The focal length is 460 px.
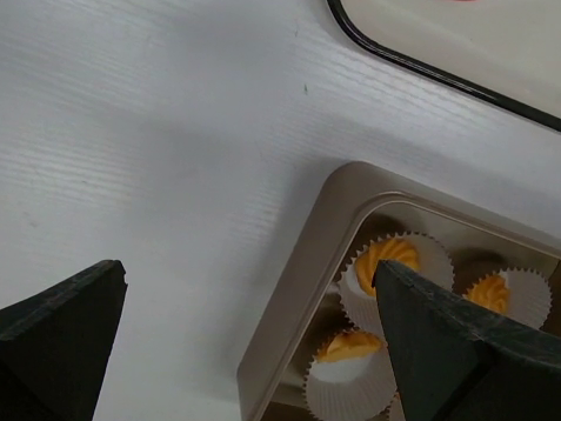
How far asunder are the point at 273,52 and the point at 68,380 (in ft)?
0.625

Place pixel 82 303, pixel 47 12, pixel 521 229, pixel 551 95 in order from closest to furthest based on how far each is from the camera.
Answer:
pixel 82 303
pixel 47 12
pixel 551 95
pixel 521 229

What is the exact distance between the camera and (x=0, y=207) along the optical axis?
24.8 cm

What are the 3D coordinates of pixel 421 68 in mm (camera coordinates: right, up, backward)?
(74, 74, -243)

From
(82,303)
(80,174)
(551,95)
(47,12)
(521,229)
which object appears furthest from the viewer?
(521,229)

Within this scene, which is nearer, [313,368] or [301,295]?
[301,295]

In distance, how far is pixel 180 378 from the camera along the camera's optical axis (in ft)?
1.020

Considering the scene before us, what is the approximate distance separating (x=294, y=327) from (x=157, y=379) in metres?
0.118

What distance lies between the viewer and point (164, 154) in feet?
0.830

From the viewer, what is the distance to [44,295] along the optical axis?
107mm

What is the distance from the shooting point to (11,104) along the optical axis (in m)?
0.230

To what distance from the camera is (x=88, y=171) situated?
9.80 inches

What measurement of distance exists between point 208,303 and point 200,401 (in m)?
0.081

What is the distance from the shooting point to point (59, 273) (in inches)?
10.54

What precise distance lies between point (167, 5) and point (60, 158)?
98 millimetres

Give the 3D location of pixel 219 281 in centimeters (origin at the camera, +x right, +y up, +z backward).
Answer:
(-3.9, -4.5, -28.8)

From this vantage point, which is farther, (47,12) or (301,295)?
(301,295)

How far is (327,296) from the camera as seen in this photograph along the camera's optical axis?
299mm

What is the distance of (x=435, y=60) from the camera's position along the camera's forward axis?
0.256 m

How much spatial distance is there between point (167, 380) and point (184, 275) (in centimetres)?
8.2

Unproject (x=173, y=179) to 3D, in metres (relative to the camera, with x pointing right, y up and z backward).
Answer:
(-0.061, 0.018, -0.259)

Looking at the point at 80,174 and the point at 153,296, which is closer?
the point at 80,174

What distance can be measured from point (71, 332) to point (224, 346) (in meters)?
0.211
